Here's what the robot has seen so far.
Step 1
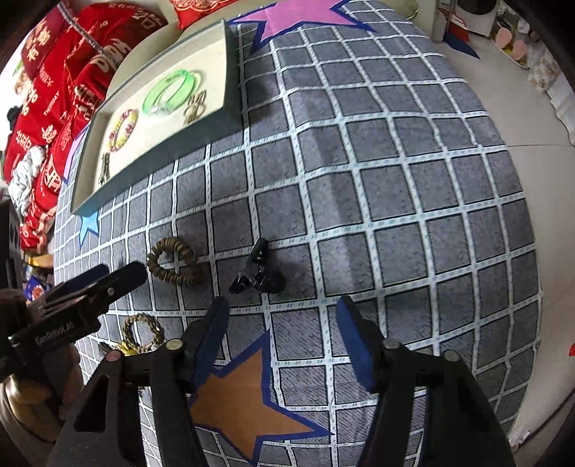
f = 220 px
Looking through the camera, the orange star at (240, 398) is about 0.151 m away.
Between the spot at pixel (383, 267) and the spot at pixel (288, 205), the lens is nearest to the spot at pixel (383, 267).
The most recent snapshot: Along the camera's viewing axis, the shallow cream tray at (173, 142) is 0.163 m out.
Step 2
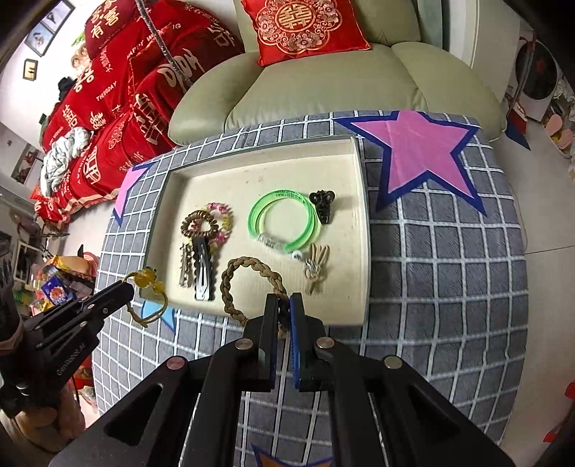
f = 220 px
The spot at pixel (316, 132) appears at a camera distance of 0.292 m.
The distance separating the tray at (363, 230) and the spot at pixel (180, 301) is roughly 0.247 m.
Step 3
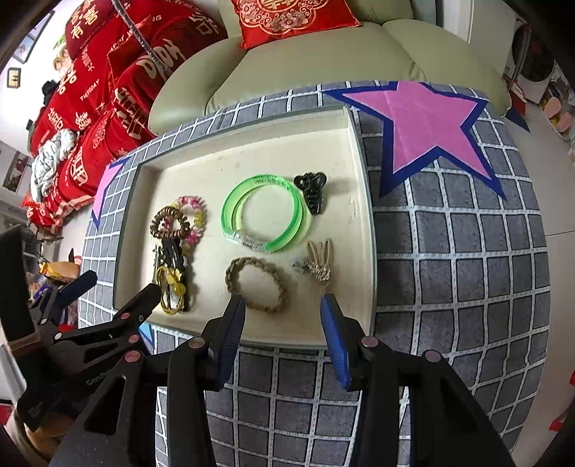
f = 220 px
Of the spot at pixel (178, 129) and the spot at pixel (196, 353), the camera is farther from the spot at pixel (178, 129).
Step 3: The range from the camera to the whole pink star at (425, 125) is 0.182 m.
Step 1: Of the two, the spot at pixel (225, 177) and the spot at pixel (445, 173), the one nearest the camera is the spot at pixel (445, 173).
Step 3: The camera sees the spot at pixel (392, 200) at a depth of 0.179 m.
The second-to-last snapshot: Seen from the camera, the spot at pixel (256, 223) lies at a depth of 0.265 m.
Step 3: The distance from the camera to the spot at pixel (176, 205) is 0.245 m.
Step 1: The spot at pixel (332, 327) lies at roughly 0.138 m from the camera.
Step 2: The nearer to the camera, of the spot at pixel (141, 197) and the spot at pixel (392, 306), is the spot at pixel (392, 306).
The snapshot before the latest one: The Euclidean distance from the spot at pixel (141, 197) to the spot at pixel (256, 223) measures 0.302 m.
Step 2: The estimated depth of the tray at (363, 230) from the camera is 0.210 m.
